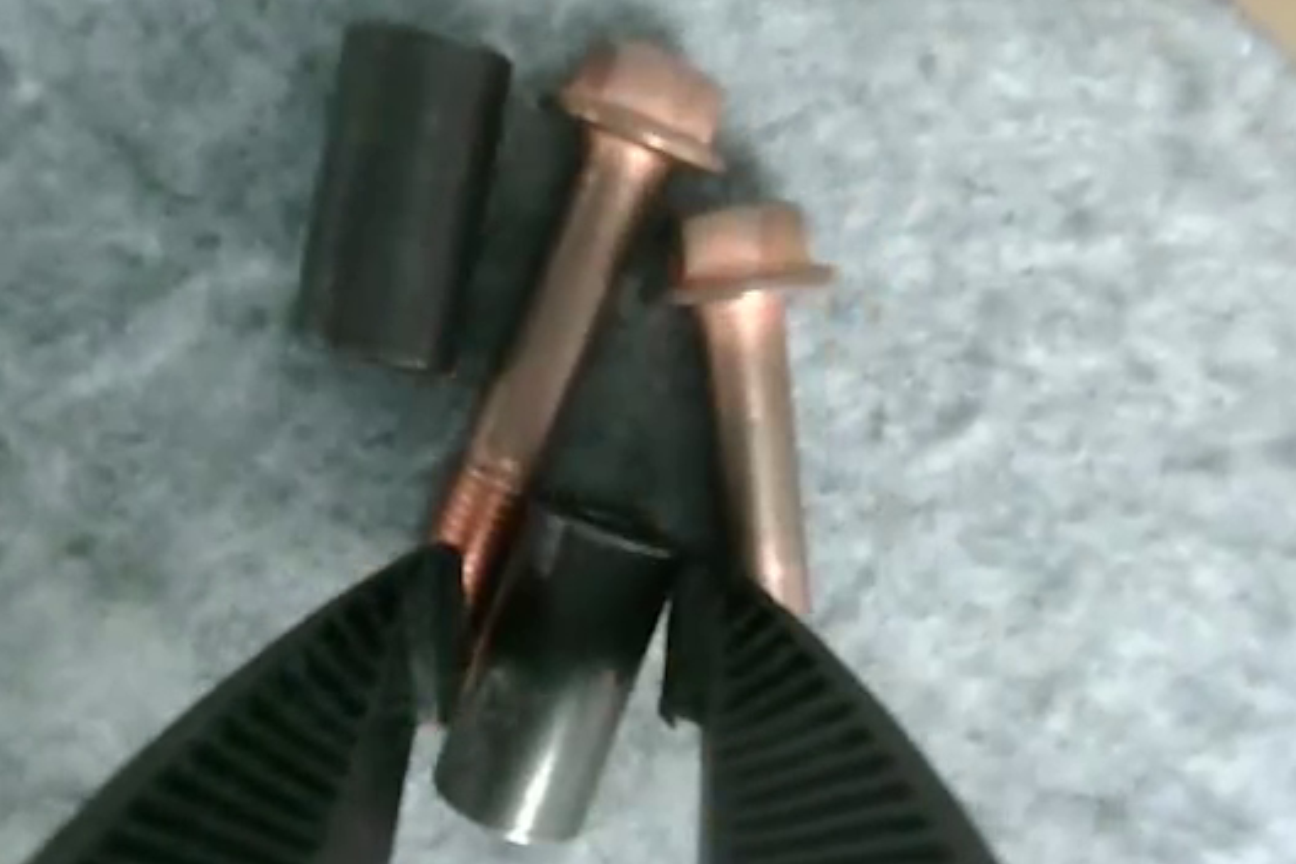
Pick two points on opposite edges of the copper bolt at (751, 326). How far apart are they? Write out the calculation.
Physical span ≈ 3.5 cm
Edges: (736, 531), (760, 206)
Span in the image = √((760 − 736)² + (531 − 206)²) = 326 px
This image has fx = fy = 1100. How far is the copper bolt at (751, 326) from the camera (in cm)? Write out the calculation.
Distance from the camera = focal length × physical span / span in the image = 1100 × 3.5 / 326 = 11.8 cm
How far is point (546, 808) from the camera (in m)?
0.11
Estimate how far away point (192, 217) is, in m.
0.12
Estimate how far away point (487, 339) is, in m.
0.12
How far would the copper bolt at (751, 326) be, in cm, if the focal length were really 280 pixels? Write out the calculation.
Distance from the camera = focal length × physical span / span in the image = 280 × 3.5 / 326 = 3.0 cm
